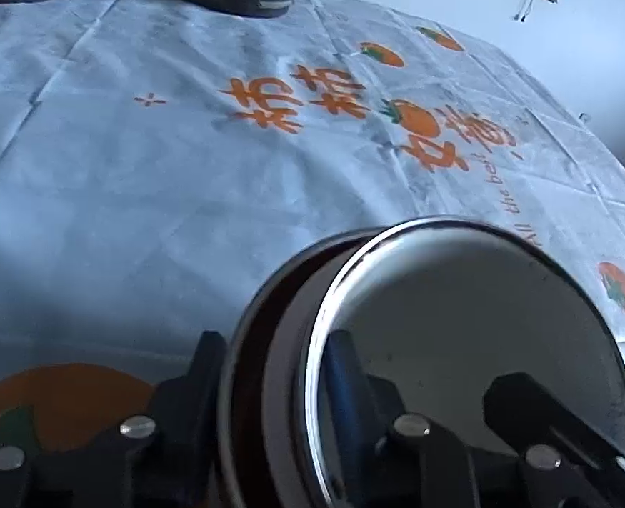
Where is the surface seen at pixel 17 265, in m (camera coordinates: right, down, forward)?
(-0.122, 0.006, 0.152)

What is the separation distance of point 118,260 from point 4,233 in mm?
57

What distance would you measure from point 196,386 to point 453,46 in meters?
0.667

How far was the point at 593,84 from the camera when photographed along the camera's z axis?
6.477 ft

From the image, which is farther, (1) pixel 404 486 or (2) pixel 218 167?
(2) pixel 218 167

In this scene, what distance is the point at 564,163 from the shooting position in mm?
408

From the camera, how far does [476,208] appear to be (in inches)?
11.13

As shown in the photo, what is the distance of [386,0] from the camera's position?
1.618m

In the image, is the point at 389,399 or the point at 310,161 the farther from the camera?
the point at 310,161

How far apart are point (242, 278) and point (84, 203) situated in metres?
0.085

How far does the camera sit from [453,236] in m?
0.122

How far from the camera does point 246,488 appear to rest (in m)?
0.070

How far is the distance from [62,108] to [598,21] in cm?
249.4

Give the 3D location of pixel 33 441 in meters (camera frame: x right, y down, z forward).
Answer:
(-0.089, 0.063, 0.111)

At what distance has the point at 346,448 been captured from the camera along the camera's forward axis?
0.078 metres

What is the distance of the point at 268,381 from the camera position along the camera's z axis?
8.3cm

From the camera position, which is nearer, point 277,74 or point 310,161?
point 310,161

